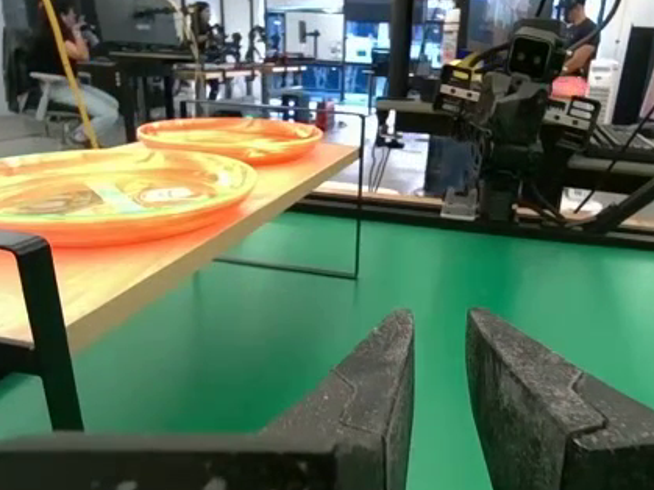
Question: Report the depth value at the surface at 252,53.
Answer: 467.7 cm

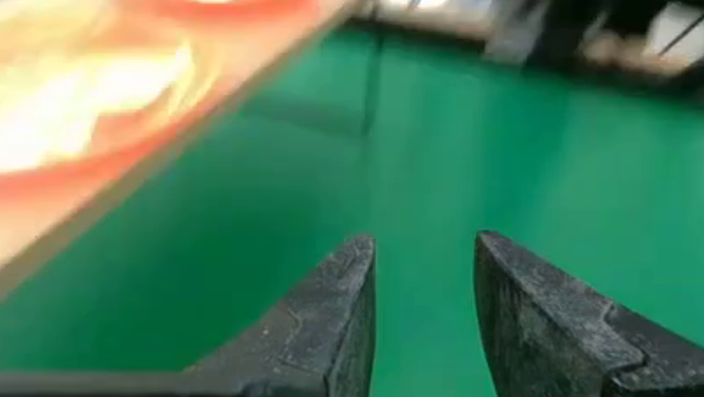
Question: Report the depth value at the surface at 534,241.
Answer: 43.5 cm

